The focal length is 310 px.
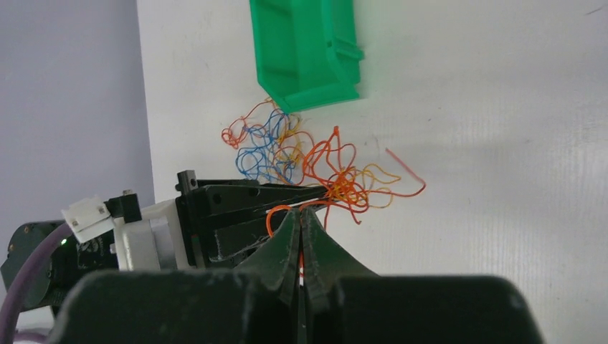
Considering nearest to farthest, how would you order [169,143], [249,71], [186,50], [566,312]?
[566,312]
[249,71]
[186,50]
[169,143]

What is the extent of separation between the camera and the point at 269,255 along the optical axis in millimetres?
85

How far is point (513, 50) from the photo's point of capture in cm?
30.2

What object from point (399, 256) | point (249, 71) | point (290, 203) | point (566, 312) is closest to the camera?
point (290, 203)

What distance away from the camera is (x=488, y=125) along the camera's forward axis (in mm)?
322

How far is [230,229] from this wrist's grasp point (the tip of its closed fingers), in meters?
0.086

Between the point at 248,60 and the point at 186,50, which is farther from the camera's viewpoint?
the point at 186,50

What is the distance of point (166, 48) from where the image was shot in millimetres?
665

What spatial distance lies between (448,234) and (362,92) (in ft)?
0.682

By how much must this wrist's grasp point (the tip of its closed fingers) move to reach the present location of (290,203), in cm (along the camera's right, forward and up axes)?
(-0.7, 10.2, -0.9)

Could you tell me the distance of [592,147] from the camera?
0.274 meters

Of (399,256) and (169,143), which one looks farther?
(169,143)

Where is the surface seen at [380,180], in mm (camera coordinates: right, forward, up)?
(105, 404, -14)

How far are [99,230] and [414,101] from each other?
337 millimetres

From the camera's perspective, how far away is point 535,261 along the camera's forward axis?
310mm

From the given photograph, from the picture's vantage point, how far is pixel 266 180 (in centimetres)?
52.9

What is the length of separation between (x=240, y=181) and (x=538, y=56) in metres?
0.304

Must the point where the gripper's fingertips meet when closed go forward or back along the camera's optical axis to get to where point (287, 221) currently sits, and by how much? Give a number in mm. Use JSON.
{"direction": "back", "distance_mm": 30}

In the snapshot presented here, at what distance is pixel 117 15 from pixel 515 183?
89.2 cm

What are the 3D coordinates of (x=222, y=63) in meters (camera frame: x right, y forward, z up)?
(-0.144, 0.564, 0.197)

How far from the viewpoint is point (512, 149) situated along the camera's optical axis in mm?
312

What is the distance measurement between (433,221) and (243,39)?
1.362ft

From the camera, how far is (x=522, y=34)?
296 millimetres

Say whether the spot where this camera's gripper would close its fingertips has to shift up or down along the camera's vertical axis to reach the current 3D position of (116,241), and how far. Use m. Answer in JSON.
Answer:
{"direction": "down", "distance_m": 0.020}

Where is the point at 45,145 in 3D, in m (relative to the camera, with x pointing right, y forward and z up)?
(-0.570, 0.682, 0.056)

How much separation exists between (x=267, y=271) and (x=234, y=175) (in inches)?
20.43

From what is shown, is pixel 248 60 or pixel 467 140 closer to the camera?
pixel 467 140
